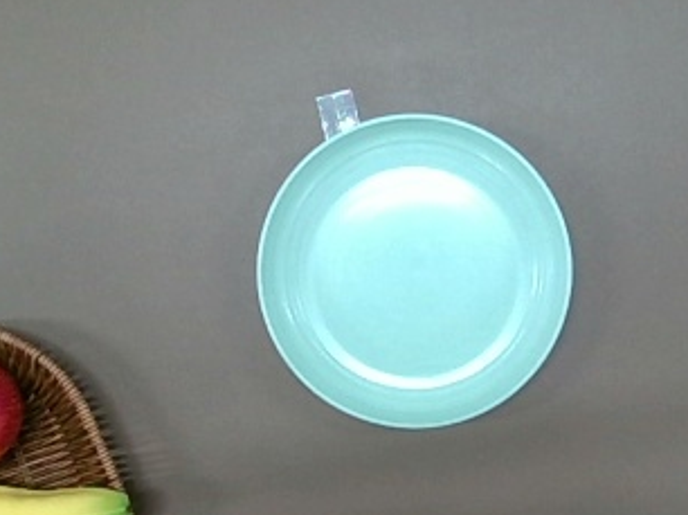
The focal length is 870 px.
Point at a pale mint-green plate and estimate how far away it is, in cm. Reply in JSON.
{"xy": [417, 270], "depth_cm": 56.6}
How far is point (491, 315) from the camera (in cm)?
56.6
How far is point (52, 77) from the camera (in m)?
0.570
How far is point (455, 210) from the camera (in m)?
0.561
